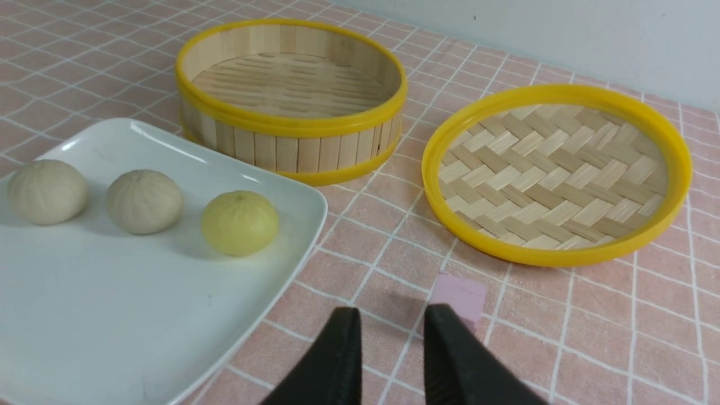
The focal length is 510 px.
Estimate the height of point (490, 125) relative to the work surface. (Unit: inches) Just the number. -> 1.1
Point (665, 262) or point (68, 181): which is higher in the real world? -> point (68, 181)
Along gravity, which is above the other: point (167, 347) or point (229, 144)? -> point (229, 144)
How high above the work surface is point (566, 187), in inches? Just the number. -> 1.0
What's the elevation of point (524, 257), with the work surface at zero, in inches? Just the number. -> 0.7
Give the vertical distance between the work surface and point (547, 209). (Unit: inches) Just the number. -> 0.7
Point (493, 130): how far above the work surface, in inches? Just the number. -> 1.1
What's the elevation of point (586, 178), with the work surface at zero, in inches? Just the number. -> 1.3
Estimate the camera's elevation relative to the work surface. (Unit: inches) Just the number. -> 11.4
